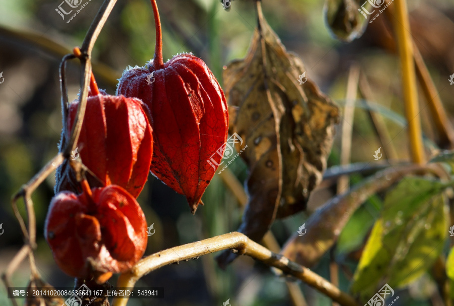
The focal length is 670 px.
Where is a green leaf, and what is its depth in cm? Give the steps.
Position in the image: (403, 237)
Opposite edges: (365, 299), (437, 181)
Size in pixels = sqrt((437 - 365)**2 + (299 - 181)**2) = 138 px
Physical size ~ 6.4 cm
Depth = focal length * physical size / size in pixels = 670 * 6.4 / 138 = 31.1 cm
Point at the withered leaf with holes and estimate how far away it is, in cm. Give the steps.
Position in the image: (275, 130)
Opposite edges: (259, 1), (261, 237)
Size in pixels = sqrt((261 - 259)**2 + (237 - 1)**2) = 236 px
Physical size ~ 10.3 cm
Depth = focal length * physical size / size in pixels = 670 * 10.3 / 236 = 29.2 cm
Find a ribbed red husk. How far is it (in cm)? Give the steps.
Position in the image: (182, 120)
Opposite edges: (168, 61), (194, 211)
Size in pixels = sqrt((194 - 168)**2 + (211 - 61)**2) = 152 px
Physical size ~ 5.1 cm
Depth = focal length * physical size / size in pixels = 670 * 5.1 / 152 = 22.5 cm
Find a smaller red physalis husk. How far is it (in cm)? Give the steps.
Position in the image: (110, 142)
Opposite edges: (100, 186), (120, 95)
Size in pixels = sqrt((120 - 100)**2 + (186 - 95)**2) = 93 px
Physical size ~ 2.9 cm
Depth = focal length * physical size / size in pixels = 670 * 2.9 / 93 = 20.9 cm
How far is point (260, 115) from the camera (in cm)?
28.8
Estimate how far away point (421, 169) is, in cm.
33.0
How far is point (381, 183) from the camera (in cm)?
32.4
